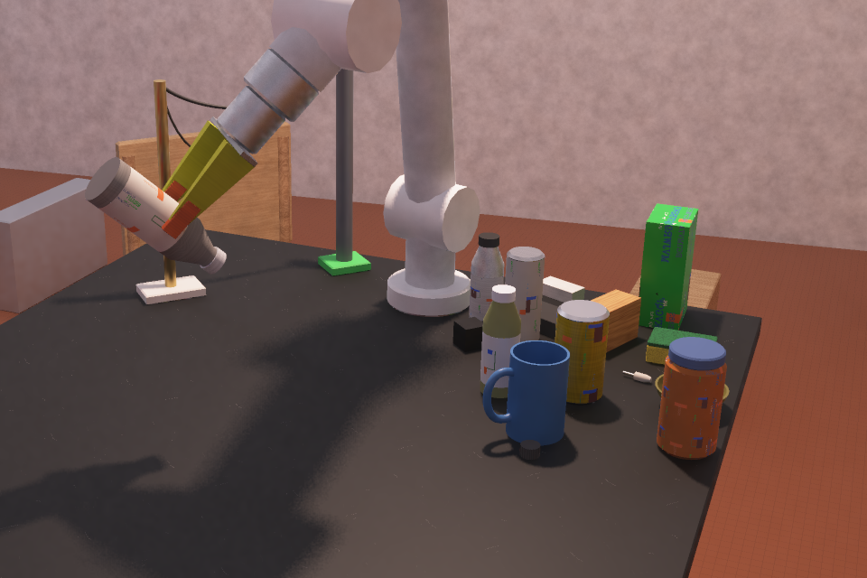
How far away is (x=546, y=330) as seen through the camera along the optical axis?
5.734ft

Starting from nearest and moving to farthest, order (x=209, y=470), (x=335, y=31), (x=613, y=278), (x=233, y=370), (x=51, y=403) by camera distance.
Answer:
1. (x=335, y=31)
2. (x=209, y=470)
3. (x=51, y=403)
4. (x=233, y=370)
5. (x=613, y=278)

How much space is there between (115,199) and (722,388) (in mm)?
715

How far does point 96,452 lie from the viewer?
1407 millimetres

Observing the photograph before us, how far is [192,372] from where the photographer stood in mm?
1608

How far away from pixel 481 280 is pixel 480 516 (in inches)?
19.72

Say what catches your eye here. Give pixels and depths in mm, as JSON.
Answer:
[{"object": "mug", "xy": [533, 392], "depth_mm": 1427}, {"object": "box", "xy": [666, 265], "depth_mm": 1750}]

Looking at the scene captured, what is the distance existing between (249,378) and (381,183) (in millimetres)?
3491

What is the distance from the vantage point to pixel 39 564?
1.201m

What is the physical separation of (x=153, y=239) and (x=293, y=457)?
0.298 meters

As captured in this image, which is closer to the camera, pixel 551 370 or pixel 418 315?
pixel 551 370

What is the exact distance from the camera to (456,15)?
15.497 ft

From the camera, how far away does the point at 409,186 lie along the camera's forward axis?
1.762m

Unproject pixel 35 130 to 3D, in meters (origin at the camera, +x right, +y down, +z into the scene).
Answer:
(-1.735, -0.691, 5.297)

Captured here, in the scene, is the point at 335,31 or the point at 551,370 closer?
the point at 335,31

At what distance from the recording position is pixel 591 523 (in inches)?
51.11

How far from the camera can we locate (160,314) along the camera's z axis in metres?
1.782

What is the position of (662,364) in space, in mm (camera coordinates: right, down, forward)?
(315, 104, 1672)
